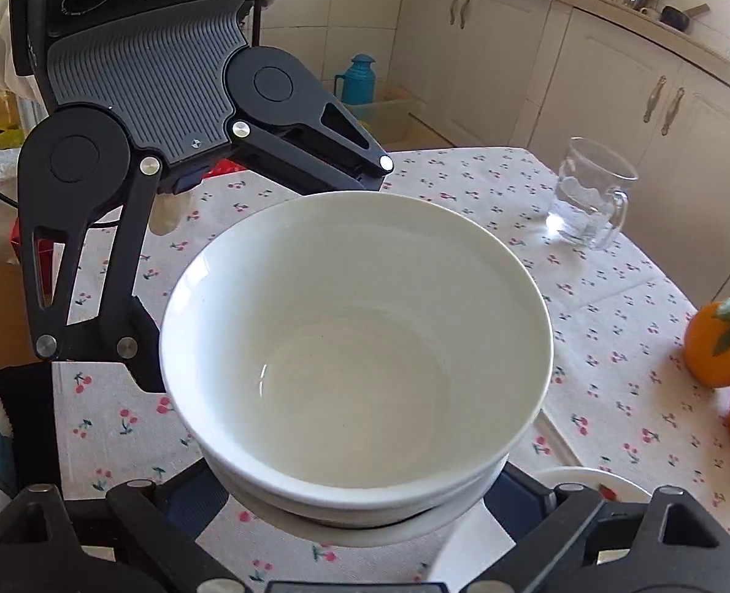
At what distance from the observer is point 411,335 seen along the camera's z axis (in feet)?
0.513

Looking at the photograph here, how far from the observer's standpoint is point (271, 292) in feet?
0.471

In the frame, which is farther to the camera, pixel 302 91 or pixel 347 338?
pixel 302 91

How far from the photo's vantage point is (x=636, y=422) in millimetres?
297

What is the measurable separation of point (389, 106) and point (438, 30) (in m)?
0.375

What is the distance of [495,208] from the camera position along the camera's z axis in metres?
0.475

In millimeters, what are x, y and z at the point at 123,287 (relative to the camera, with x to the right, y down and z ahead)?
(-74, -5, 127)

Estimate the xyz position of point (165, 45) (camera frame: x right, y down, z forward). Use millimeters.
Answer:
(-73, -97, 142)

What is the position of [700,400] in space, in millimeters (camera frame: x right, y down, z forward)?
(304, 82, 324)

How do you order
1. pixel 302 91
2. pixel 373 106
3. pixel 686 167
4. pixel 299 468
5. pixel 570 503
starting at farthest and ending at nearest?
pixel 373 106 > pixel 686 167 > pixel 302 91 > pixel 299 468 > pixel 570 503

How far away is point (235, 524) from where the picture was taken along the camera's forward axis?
20.9 cm

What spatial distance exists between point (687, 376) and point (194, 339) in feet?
1.363

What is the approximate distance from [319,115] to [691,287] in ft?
3.810

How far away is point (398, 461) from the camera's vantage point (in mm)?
127

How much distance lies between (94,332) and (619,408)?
33.9cm

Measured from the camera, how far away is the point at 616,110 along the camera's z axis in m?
1.039

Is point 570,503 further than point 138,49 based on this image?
No

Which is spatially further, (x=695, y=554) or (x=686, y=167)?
(x=686, y=167)

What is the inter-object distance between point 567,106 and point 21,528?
1.442 m

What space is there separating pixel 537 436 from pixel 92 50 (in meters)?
0.316

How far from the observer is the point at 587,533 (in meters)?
0.071

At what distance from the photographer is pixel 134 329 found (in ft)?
0.424

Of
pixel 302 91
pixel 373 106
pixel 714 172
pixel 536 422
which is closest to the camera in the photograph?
pixel 302 91
